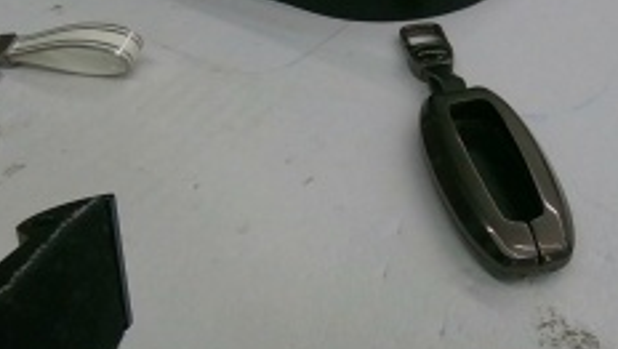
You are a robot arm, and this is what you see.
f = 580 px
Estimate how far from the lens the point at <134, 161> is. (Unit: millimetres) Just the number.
243
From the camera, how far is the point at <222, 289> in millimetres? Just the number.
192
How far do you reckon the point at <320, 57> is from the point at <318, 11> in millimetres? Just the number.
43
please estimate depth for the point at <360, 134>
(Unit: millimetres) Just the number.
240
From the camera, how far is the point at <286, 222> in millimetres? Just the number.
210
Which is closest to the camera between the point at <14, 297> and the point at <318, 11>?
point at <14, 297>
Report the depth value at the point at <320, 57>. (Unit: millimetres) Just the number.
284
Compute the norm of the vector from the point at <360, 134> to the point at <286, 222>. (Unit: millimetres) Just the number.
54
